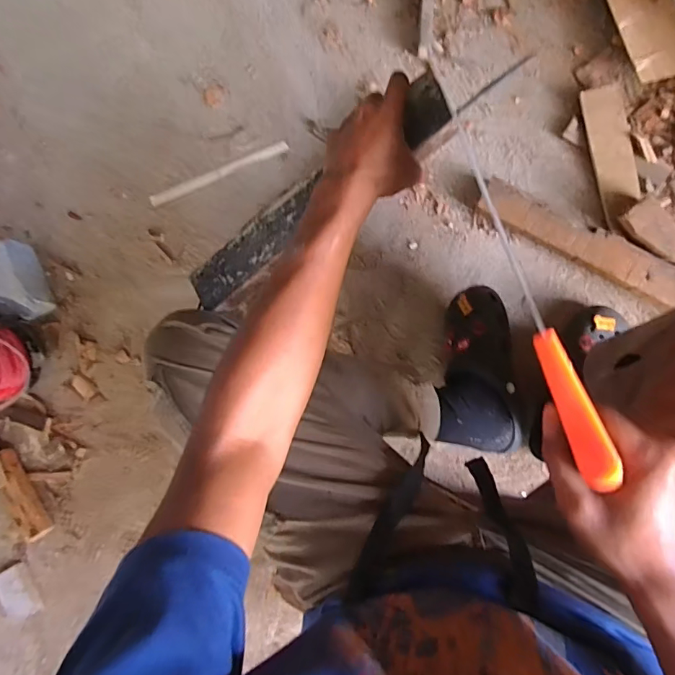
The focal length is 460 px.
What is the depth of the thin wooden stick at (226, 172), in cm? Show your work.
Edges: (150, 203), (287, 144)
Actual span ≈ 27.2 cm
Span in the image = √((287 - 150)² + (203 - 144)²) = 149 px
Distance from the camera = focal length × actual span / span in the image = 460 × 27.2 / 149 = 84.0 cm
